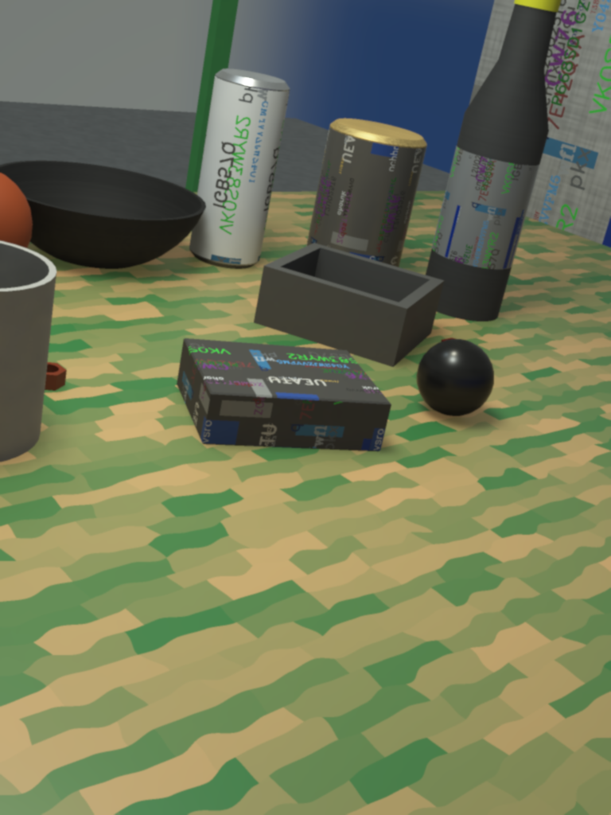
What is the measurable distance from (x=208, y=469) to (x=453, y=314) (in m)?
0.341

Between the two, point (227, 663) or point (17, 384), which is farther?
point (17, 384)

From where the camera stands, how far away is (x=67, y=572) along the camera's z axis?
389 mm

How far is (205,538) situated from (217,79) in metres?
0.417

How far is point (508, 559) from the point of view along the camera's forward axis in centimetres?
46.0

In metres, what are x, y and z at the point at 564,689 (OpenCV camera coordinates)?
(0.092, 0.100, 0.381)

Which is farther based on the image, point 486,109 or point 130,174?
point 130,174

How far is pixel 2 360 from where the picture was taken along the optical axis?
43.3 centimetres

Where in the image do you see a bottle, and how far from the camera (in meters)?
(495, 170), 0.732 meters

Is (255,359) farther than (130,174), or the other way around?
(130,174)

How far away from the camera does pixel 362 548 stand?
0.445 meters

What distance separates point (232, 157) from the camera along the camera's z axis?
745mm

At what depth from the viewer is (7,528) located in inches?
16.05

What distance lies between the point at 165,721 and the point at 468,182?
1.675ft

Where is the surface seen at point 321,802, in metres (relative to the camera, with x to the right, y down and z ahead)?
(0.005, 0.114, 0.307)

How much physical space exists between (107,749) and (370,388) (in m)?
0.268

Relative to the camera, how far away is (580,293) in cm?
91.0

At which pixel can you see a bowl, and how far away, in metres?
(104, 198), 0.795 metres

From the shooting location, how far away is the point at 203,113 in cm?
320.0
